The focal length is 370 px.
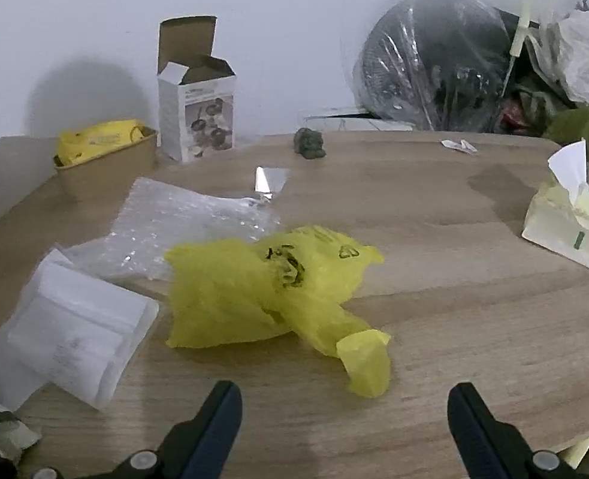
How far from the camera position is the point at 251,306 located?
0.217 m

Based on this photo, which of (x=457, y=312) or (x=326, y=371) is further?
(x=457, y=312)

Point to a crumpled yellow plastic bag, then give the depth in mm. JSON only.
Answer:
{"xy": [265, 290], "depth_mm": 223}

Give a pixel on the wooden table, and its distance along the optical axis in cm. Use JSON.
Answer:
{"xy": [457, 308], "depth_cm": 25.4}

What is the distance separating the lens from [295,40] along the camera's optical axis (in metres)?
0.776

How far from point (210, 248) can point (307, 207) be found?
175 millimetres

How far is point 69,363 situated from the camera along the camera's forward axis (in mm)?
200

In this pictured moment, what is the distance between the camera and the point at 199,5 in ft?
2.165

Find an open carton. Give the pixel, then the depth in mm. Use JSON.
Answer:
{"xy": [199, 98], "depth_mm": 487}

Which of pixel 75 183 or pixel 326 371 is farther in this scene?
pixel 75 183

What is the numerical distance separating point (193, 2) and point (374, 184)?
592mm

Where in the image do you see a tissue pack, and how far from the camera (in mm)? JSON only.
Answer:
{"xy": [571, 218], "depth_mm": 280}

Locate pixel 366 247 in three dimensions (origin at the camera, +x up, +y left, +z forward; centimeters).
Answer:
(-0.5, -5.2, 26.4)

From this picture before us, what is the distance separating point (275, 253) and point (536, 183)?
43.2cm

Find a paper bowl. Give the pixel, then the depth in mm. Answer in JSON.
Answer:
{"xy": [109, 170], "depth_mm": 472}

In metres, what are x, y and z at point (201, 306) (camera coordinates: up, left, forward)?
(-0.040, 0.058, 0.221)

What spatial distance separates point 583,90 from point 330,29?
0.622m

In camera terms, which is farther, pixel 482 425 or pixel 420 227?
pixel 420 227

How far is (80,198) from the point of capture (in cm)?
46.3

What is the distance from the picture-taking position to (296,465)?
0.541 ft

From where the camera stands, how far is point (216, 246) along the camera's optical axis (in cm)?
24.5

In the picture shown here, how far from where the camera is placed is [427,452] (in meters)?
0.163
